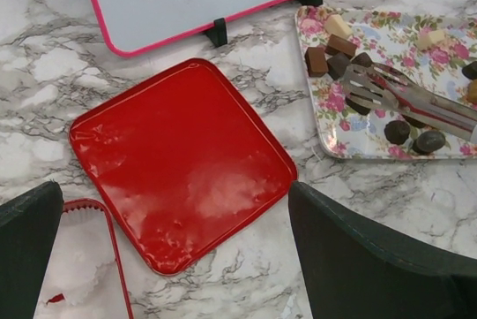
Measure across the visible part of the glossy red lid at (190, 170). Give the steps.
True span ~ 18.6 cm
Edges: (132, 88), (234, 232)
Span in pixels = sqrt((234 - 132)**2 + (232 - 88)**2) = 176 px
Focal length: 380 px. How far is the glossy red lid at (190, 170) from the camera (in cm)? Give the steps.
Distance from the camera = focal length * true span / span in pixels = 380 * 18.6 / 176 = 40.2 cm
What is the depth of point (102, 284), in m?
0.331
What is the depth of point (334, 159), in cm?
43.1
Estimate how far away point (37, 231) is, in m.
0.124
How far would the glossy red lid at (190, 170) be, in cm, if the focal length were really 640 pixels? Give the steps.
Distance from the camera = focal length * true span / span in pixels = 640 * 18.6 / 176 = 67.6 cm
